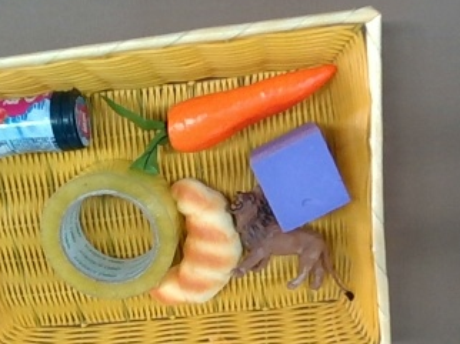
### Suppose the yellow basket at (22,334) gets the label 'smaller item' and the tape gets 'larger item'. Is that labeling mistaken?
a) no
b) yes
b

### When shrinking the frame from the right edge only, which survives the crop longest, the tape or the striped croissant toy?
a) the tape
b) the striped croissant toy
a

### If this image were rotated 180 degrees, on which side of the striped croissant toy would the tape be, left or right?
a) left
b) right
b

### If a short strip of tape had to go all the way around its width, which is it more likely to reach around, the yellow basket at (22,334) or the tape?
a) the tape
b) the yellow basket
a

